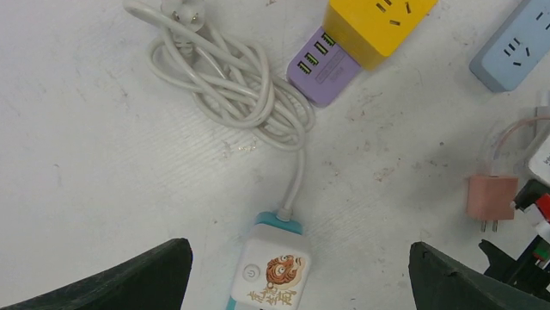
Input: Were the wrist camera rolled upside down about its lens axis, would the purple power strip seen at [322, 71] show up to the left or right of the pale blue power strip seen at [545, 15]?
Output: right
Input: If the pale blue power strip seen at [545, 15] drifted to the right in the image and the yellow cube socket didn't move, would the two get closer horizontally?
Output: no
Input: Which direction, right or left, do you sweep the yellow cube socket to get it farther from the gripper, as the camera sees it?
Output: right
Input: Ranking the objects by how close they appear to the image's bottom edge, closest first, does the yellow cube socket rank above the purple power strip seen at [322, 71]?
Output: no
